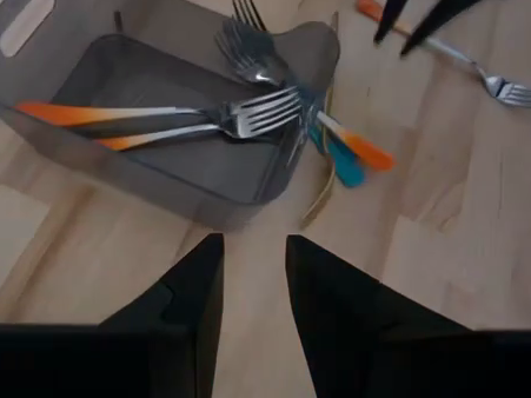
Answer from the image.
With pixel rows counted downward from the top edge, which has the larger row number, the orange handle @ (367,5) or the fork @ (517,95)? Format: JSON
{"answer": "the fork"}
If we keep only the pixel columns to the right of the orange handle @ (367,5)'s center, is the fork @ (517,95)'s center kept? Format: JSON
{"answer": "yes"}
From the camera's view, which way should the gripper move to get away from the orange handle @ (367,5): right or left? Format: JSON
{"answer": "left"}
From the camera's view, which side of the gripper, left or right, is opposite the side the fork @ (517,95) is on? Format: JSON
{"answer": "left"}
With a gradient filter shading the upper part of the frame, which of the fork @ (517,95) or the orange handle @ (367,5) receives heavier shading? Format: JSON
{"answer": "the orange handle"}
